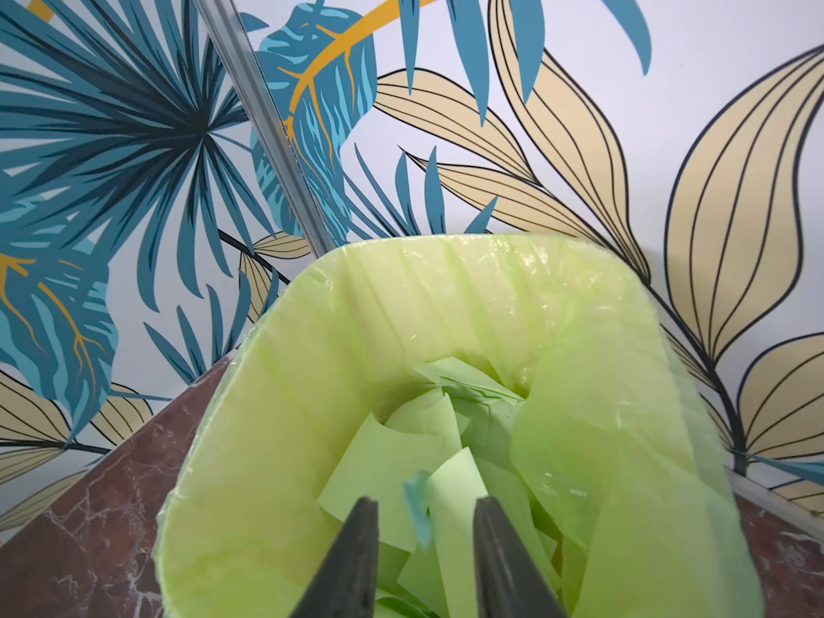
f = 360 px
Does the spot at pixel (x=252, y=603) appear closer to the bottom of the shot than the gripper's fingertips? yes
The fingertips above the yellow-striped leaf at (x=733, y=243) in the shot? no
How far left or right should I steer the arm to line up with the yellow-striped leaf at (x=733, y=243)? right 22cm
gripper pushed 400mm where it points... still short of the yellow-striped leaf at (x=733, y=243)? no
